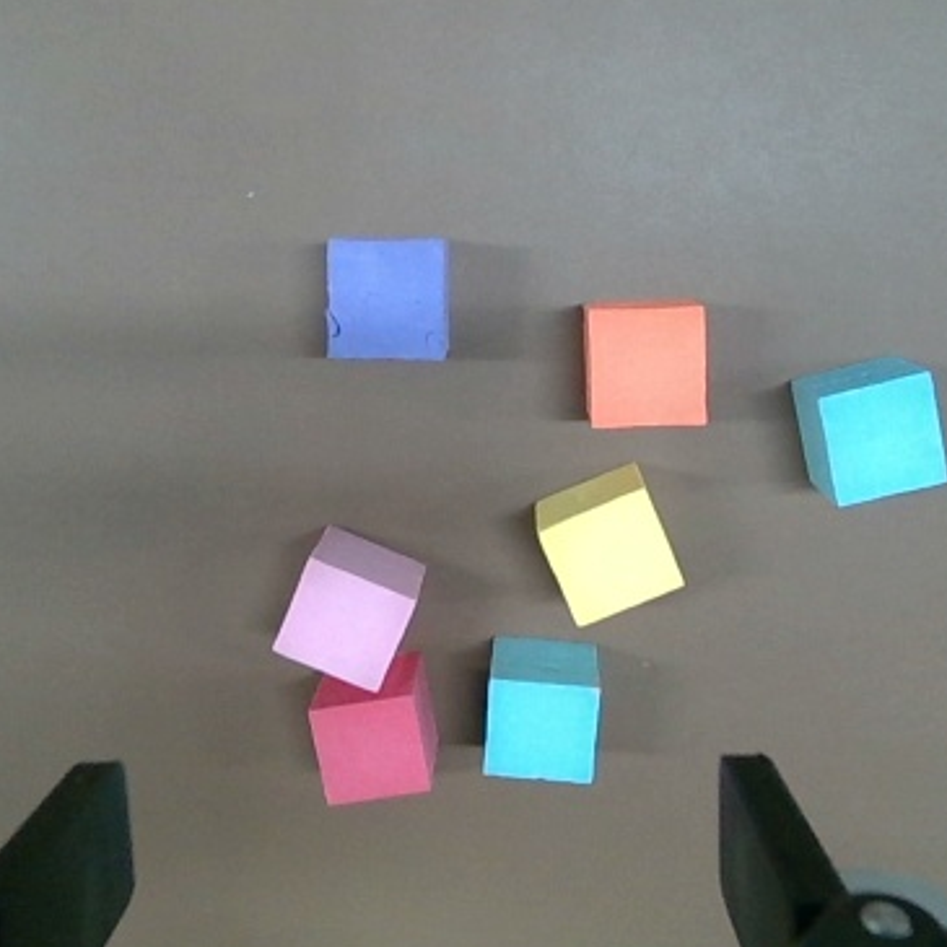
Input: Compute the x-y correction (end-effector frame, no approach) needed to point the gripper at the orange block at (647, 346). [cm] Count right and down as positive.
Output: (9.2, -4.8)
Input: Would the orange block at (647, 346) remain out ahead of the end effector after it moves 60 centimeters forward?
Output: nope
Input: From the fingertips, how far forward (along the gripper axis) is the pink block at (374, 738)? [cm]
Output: 37.7
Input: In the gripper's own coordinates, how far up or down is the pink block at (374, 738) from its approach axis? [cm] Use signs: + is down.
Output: 17.1
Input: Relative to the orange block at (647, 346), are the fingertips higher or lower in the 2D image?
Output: lower
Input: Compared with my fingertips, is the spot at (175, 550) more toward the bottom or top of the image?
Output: top
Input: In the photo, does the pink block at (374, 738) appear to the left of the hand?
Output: yep
